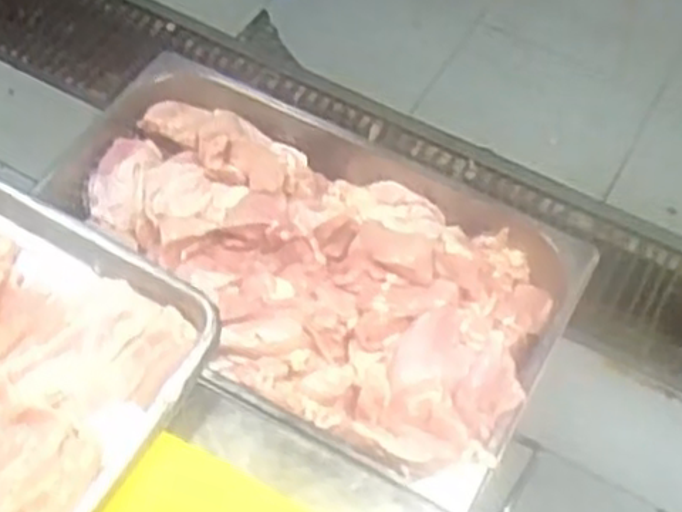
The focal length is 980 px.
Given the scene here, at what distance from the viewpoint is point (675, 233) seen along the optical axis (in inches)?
70.47

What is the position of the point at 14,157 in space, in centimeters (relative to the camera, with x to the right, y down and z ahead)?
(-63.1, -19.1, 188.0)

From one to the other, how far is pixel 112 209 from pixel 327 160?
0.235m

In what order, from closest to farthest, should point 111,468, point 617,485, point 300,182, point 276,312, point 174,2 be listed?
point 111,468, point 276,312, point 300,182, point 617,485, point 174,2

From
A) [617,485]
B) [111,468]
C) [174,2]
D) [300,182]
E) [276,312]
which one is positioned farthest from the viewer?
[174,2]

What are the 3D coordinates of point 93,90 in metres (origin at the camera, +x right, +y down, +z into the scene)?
(-0.503, -0.336, 1.976)

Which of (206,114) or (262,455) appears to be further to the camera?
(206,114)

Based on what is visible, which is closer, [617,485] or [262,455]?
[262,455]

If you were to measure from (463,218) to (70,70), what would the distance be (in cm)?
122.8

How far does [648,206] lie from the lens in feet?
5.988

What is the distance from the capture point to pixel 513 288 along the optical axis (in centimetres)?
101.6

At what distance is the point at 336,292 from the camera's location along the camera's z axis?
95.3cm

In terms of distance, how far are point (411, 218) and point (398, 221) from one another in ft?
0.044

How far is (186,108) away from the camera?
107.7 cm

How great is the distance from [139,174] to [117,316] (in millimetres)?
417

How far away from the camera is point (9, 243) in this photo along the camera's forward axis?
26.32 inches

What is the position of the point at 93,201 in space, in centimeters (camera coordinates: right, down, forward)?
(-26.4, -5.8, 103.7)

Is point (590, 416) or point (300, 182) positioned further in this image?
point (590, 416)

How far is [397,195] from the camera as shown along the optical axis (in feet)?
3.384

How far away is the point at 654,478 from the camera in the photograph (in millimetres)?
1486

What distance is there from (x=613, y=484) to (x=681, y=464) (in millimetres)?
118

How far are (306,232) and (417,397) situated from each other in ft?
0.706

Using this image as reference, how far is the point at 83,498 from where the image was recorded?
0.587 metres
